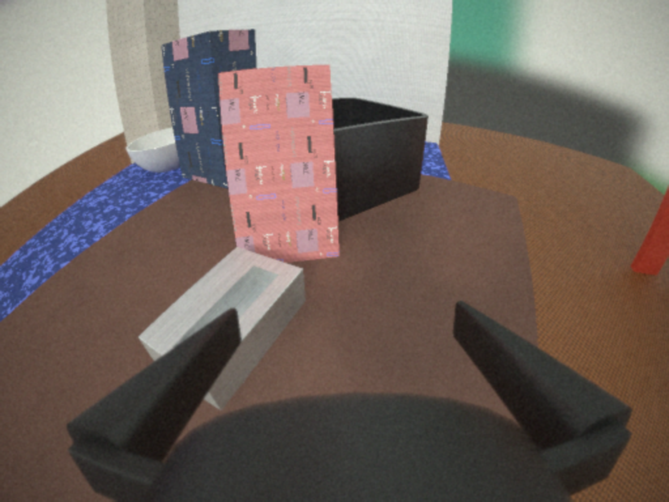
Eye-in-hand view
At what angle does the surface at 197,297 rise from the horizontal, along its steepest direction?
0°
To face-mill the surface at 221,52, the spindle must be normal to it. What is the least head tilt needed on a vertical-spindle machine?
90°
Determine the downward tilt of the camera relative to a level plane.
37°
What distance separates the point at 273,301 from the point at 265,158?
11 centimeters
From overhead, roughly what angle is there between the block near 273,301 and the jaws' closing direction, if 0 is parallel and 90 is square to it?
65°
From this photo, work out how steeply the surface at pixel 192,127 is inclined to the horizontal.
90°
